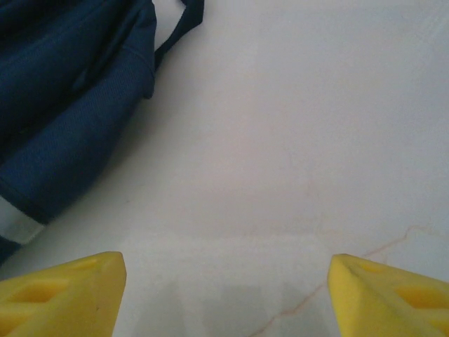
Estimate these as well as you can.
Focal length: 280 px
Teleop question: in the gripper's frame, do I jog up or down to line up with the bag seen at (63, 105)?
Go up.
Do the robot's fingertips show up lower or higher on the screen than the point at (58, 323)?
The robot's fingertips are higher in the shot.
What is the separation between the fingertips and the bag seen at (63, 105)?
My estimate: 103 mm.
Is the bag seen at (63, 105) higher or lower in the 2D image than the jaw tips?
The bag seen at (63, 105) is higher in the 2D image.
